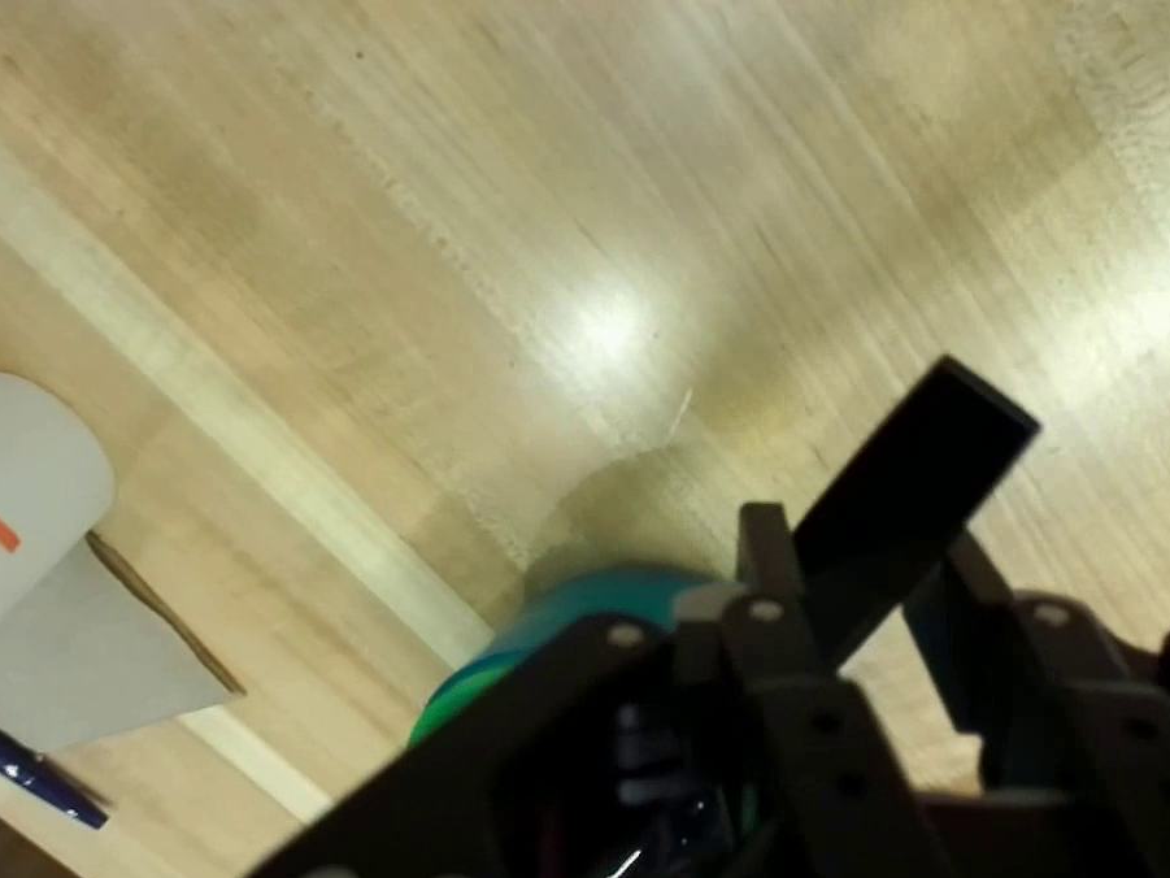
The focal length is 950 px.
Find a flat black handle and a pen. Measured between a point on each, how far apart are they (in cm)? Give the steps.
Flat black handle: at (942, 437), depth ≈ 14.1 cm
Pen: at (11, 759), depth ≈ 40.8 cm
Offset in the image plane ≈ 35.0 cm
Depth offset = 40.8 − 14.1 = 26.7 cm
Total distance = √(offset in the image plane² + depth offset²) = √(35.0² + 26.7²) = 44.0 cm
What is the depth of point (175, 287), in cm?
25.6
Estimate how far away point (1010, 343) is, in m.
0.207
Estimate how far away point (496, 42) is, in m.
0.199
